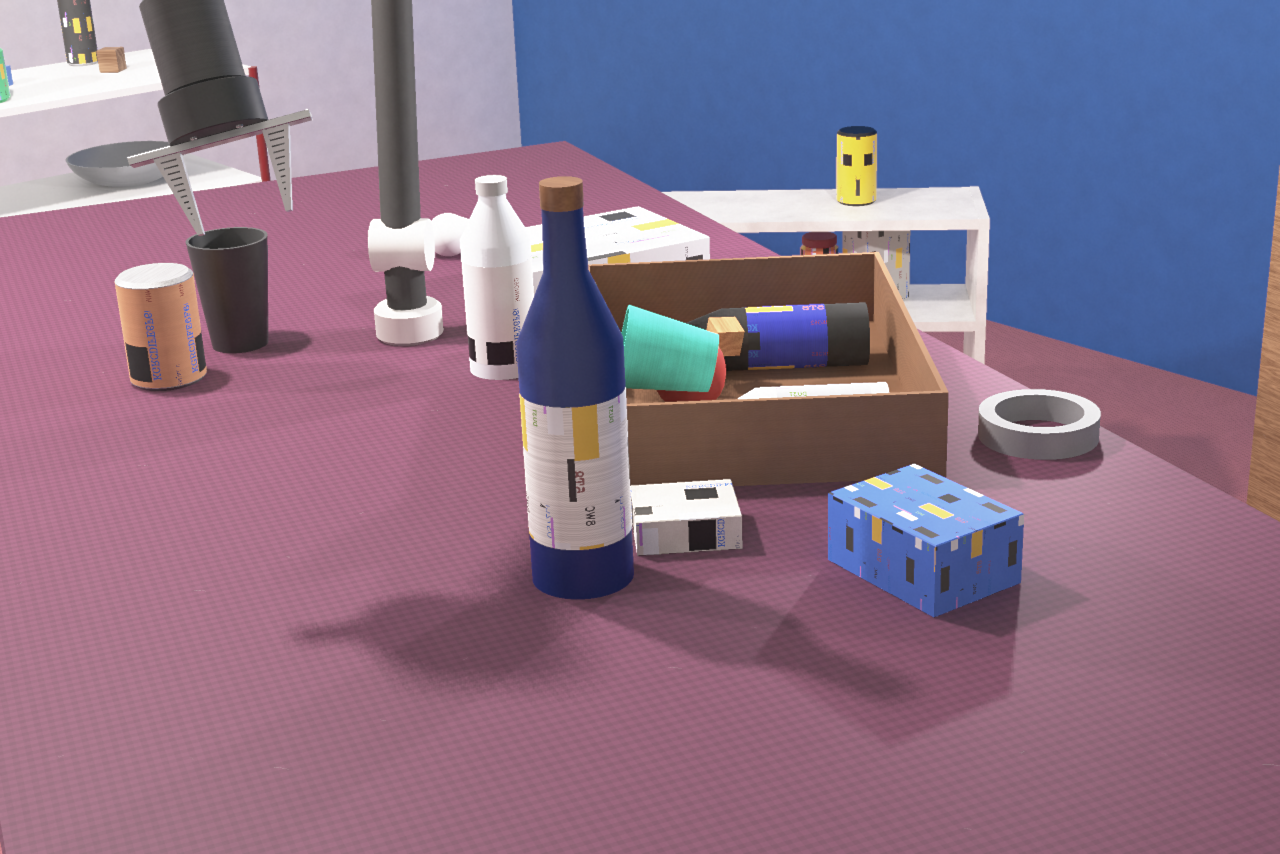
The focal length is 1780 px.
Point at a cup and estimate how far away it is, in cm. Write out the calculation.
Pixel: (232, 286)
Opposite edges: (226, 228), (228, 352)
Apparent size = √((228 − 226)² + (352 − 228)²) = 124 px
True size ≈ 13.2 cm
Distance from the camera = focal length × true size ÷ apparent size = 1780 × 13.2 ÷ 124 = 189.5 cm
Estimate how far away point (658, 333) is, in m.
1.518
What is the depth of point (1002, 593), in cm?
127.5
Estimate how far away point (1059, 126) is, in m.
4.214
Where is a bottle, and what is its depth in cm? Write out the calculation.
Pixel: (798, 336)
Opposite edges: (776, 306), (779, 368)
Apparent size = √((779 − 776)² + (368 − 306)²) = 62 px
True size ≈ 5.9 cm
Distance from the camera = focal length × true size ÷ apparent size = 1780 × 5.9 ÷ 62 = 169.4 cm
